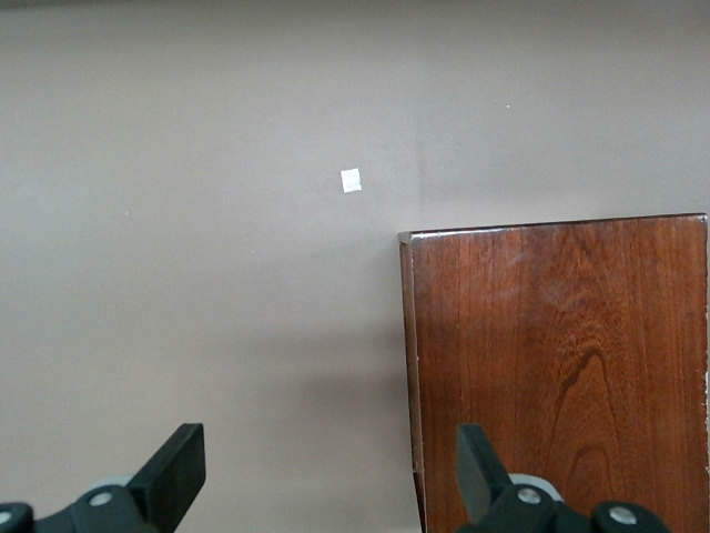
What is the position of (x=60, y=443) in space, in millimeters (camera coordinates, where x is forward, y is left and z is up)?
(618, 432, -249)

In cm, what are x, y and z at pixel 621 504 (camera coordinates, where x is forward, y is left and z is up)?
(9.8, -6.1, -5.4)

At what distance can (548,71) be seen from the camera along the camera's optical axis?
561mm

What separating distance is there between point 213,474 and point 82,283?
1.078 ft

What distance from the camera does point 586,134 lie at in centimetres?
56.5

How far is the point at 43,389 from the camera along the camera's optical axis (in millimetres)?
613

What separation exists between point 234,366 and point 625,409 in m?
0.47

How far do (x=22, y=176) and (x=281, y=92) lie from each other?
1.241ft

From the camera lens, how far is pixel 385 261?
58.6 centimetres

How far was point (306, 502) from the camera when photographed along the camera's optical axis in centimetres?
61.4

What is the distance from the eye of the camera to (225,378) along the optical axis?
60.4cm

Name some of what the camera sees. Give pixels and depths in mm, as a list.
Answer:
- box (555, 366): 380 mm

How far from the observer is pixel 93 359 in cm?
60.7

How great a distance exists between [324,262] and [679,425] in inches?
16.55

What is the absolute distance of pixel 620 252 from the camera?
1.217ft

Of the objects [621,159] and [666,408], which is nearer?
[666,408]

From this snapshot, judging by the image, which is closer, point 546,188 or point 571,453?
point 571,453

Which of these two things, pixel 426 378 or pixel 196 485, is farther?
pixel 426 378
